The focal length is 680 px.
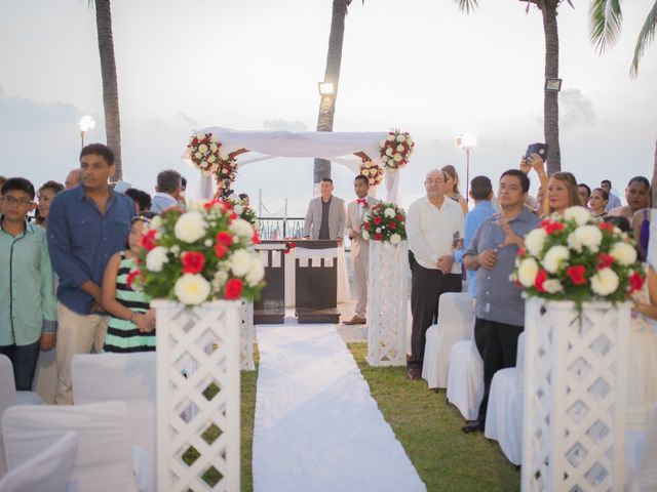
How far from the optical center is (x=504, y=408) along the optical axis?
5.04m

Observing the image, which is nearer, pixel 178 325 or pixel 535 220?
pixel 178 325

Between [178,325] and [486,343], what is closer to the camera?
[178,325]

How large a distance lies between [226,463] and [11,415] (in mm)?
1197

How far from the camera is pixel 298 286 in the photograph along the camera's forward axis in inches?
439

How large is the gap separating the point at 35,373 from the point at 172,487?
233cm

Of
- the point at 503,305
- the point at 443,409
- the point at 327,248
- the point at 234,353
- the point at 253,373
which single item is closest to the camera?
the point at 234,353

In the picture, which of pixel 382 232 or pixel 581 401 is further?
pixel 382 232

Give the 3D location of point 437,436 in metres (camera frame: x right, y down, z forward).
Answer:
(0.90, 1.57, 5.57)

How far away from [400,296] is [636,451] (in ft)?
14.8

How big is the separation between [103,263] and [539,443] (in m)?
3.19

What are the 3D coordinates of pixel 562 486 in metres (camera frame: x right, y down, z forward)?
(1.22, 1.26, 3.54)

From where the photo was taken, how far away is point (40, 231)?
499 centimetres

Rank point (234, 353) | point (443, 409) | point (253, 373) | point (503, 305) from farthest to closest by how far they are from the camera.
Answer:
point (253, 373), point (443, 409), point (503, 305), point (234, 353)

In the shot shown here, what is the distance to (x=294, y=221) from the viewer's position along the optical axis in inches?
749

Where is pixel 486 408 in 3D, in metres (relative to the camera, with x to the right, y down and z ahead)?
(1.31, 1.36, 5.64)

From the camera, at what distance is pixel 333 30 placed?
661 inches

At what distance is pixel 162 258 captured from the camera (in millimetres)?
3383

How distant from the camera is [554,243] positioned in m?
3.62

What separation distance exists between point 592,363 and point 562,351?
17 cm

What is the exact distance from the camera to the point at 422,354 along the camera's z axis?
7.46 metres

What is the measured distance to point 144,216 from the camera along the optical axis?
16.6ft

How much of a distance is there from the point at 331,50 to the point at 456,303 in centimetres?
1137
